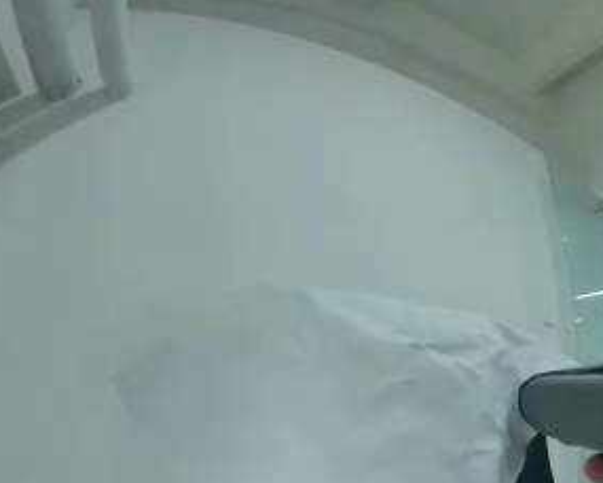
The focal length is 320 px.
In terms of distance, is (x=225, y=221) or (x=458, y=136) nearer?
(x=225, y=221)

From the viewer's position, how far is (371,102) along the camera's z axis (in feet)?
4.641

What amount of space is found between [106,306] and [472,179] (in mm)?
1523

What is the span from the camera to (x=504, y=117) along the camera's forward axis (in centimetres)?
206.2

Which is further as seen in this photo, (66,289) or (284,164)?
(284,164)

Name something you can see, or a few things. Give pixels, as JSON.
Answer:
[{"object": "sheet", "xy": [360, 384]}]

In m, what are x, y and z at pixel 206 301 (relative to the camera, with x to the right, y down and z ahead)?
(-0.265, 0.156, 0.879)

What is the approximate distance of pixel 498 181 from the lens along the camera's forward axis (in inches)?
58.86

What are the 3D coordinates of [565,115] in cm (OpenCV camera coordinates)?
(214.6, -125.8, 226.9)

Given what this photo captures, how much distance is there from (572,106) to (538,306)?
213.2 centimetres

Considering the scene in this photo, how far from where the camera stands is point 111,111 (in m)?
1.076

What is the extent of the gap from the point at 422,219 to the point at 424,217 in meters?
0.018

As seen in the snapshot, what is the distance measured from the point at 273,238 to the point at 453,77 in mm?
1930

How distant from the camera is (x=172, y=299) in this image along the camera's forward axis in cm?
85.9

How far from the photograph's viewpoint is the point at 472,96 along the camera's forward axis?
202.6cm

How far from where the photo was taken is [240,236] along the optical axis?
0.987 metres

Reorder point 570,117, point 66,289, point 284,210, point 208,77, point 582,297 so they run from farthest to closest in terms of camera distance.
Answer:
point 570,117
point 582,297
point 208,77
point 284,210
point 66,289

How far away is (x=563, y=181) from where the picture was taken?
5.678ft
